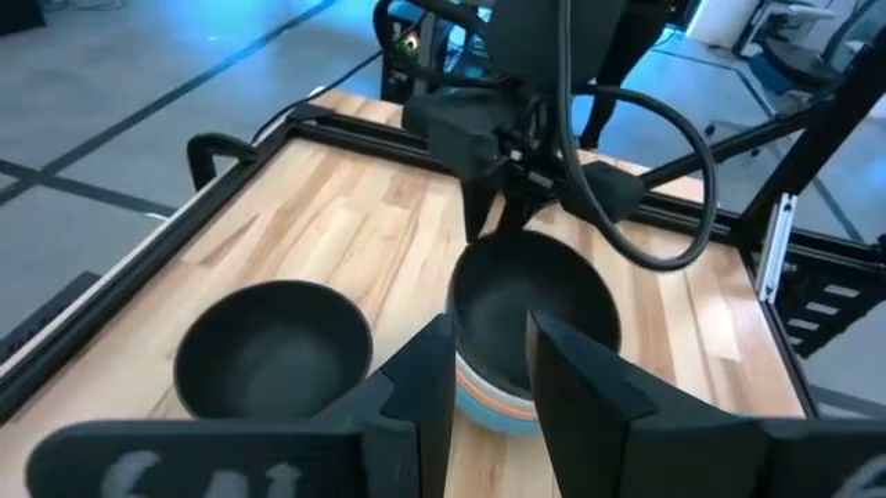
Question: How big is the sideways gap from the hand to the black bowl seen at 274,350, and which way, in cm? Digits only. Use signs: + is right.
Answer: -17.2

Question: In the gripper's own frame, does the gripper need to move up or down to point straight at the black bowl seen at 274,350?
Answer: down

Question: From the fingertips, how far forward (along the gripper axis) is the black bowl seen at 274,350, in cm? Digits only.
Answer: 26.3

